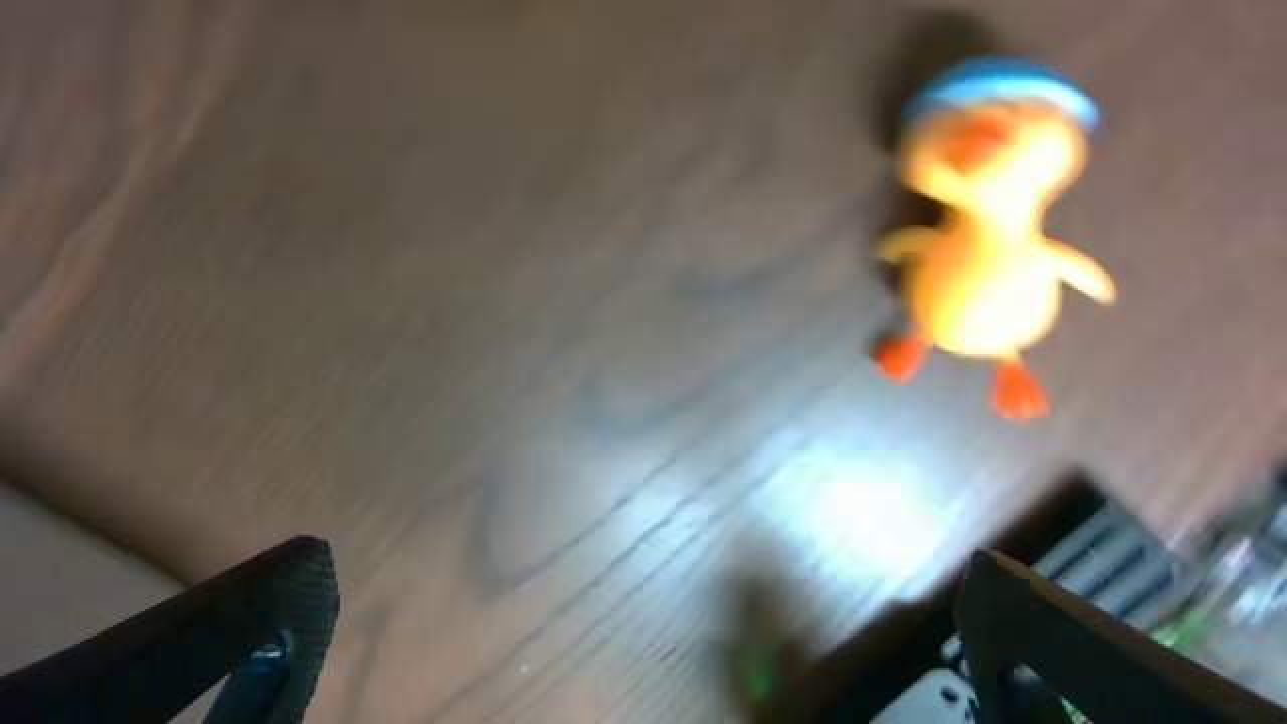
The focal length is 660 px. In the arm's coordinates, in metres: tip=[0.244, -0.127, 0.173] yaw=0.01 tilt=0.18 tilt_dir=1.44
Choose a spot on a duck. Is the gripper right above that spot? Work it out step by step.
Duck: at (998, 119)
Where the gripper would land: (628, 330)
Gap right in the image ≈ 0.120 m
Gap up in the image ≈ 0.082 m
Image right, in the arm's axes = (cos(yaw), sin(yaw)) = (cos(0.01), sin(0.01)) = (1.000, 0.010)
Image up, in the arm's axes = (-sin(yaw), cos(yaw)) = (-0.010, 1.000)
Move = gap right × image right + gap up × image up = 0.120 × (1.000, 0.010) + 0.082 × (-0.010, 1.000) = (0.119, 0.083) m
Goal = tip + move = (0.244, -0.127) + (0.119, 0.083) = (0.363, -0.044) m
Distance to move = √(0.119² + 0.083²) = 0.145 m
Lined up (within 0.02 m)? 0.145 ≥ 0.02, so no
